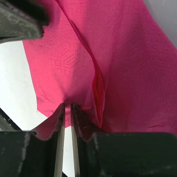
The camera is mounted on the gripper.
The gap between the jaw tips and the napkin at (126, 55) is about 7.5 cm.
